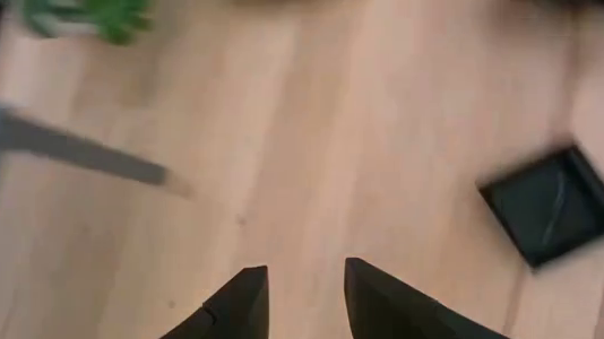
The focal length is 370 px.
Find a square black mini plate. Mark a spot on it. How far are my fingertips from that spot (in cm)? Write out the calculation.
Where the fingertips would meet: at (302, 270), depth ≈ 11.0 cm
Square black mini plate: at (551, 199), depth ≈ 23.0 cm
Forward = object depth − fingertip depth = 23.0 − 11.0 = 12.0 cm
Right of the fingertips ≈ 17.0 cm
Down from the fingertips ≈ -2.4 cm
Distance = √(forward² + right² + down²) = √(12.0² + 17.0² + (-2.4)²) = 20.9 cm
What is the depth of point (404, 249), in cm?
25.1
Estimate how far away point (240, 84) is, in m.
0.29
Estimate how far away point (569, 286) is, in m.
0.23
